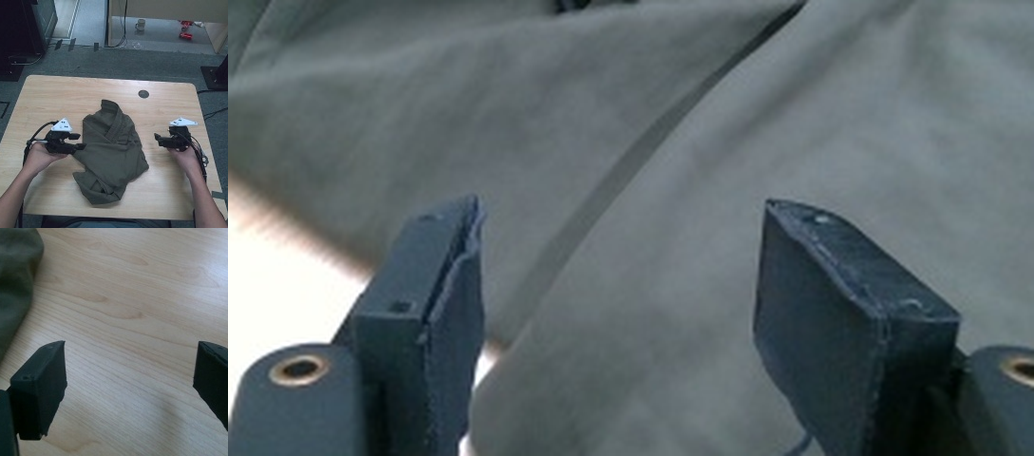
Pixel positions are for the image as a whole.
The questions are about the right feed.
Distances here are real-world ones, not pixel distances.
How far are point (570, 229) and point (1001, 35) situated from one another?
128 millimetres

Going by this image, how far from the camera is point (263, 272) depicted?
0.15 meters

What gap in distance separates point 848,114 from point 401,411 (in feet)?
0.46

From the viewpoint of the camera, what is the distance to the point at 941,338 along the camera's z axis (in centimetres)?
7.2

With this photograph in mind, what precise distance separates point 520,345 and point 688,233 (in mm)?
45

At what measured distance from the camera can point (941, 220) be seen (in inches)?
6.63

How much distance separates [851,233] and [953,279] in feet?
0.27

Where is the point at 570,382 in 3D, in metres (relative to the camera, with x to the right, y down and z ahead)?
(-0.013, 0.032, 0.138)

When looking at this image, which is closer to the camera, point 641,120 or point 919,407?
point 919,407

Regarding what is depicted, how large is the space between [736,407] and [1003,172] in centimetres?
9.6

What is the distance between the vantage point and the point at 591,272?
146mm

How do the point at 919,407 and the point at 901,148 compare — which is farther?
the point at 901,148

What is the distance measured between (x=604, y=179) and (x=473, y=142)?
0.03 metres

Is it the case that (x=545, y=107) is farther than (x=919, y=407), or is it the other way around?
(x=545, y=107)

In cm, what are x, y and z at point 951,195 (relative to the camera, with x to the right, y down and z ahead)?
(7.6, -0.8, 17.1)

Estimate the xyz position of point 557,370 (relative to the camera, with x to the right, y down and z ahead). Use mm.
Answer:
(-15, 28, 135)

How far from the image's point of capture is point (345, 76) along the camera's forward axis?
0.14 meters

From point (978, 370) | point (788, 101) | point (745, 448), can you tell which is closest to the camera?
point (978, 370)

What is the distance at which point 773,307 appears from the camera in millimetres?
97

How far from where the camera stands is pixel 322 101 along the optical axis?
0.14 meters

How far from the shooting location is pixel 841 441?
0.260 feet

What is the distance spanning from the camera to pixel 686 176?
0.521 ft

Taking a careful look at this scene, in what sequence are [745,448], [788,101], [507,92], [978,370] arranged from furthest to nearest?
[788,101] → [507,92] → [745,448] → [978,370]
